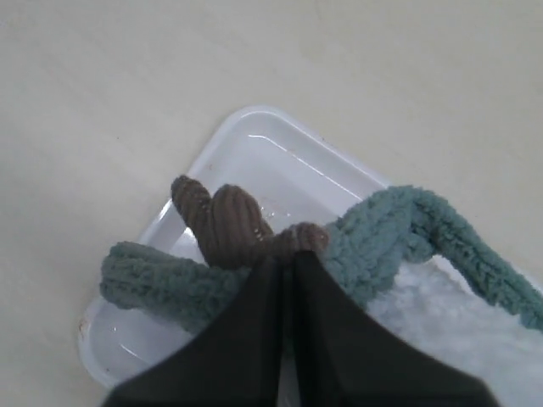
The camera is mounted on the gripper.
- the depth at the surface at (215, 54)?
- 29.7 centimeters.
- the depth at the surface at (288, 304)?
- 11.7 centimeters.
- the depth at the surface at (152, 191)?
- 27.0 centimeters.
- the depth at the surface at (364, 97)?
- 31.0 centimeters.
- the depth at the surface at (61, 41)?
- 28.1 centimeters.
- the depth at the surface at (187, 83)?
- 28.9 centimeters.
